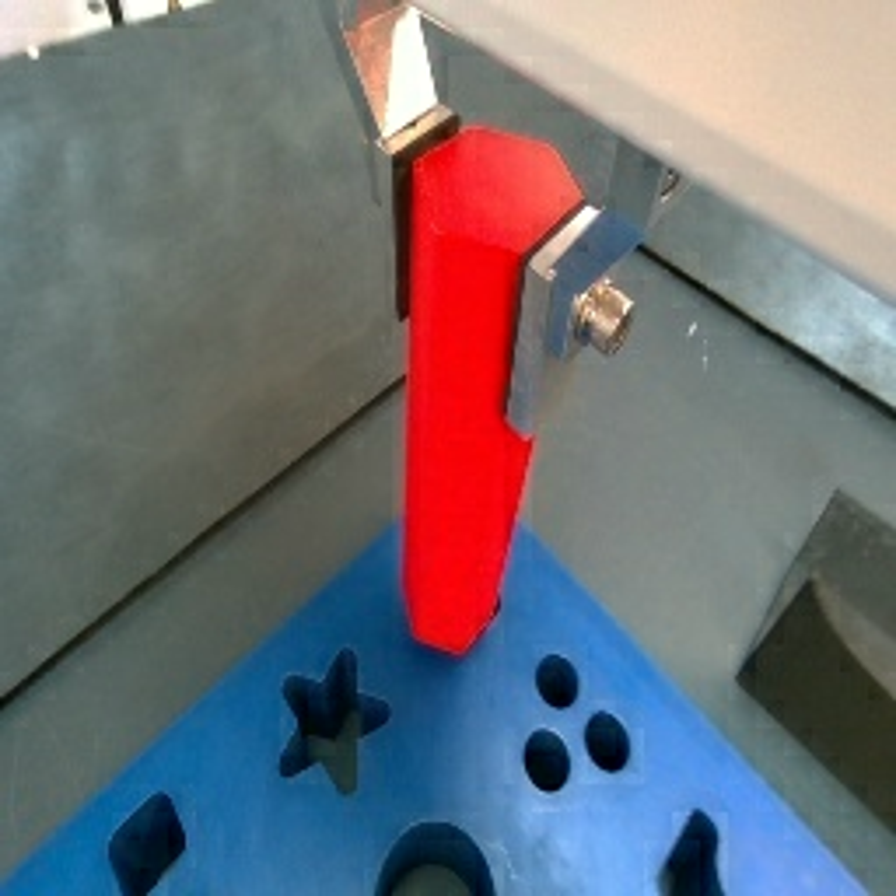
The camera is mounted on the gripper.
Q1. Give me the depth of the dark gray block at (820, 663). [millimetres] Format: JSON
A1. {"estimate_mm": 246}

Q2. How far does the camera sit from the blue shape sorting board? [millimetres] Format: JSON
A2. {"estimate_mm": 225}

